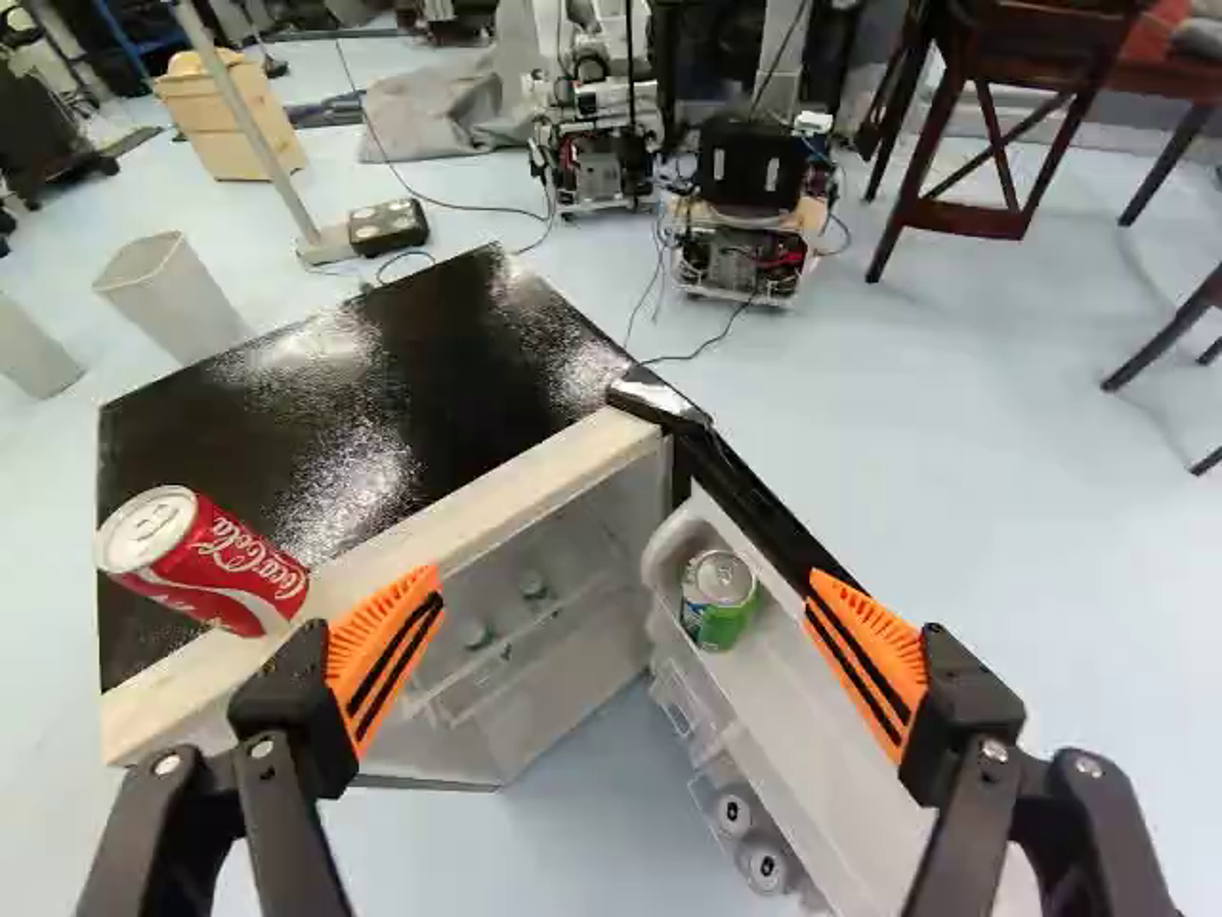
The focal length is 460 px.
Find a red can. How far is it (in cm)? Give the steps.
Location: (216, 562)
Edges: (173, 611), (232, 517)
Span in pixels = √((232 − 173)² + (611 − 517)²) = 111 px
Actual span ≈ 5.9 cm
Distance from the camera = focal length × actual span ÷ span in pixels = 460 × 5.9 ÷ 111 = 24.5 cm
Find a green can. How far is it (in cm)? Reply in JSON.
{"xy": [718, 604], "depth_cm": 35.9}
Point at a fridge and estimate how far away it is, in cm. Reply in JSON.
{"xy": [438, 362], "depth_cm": 46.1}
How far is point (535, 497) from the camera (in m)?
0.36
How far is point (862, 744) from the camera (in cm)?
36.0
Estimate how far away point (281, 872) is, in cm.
7.9
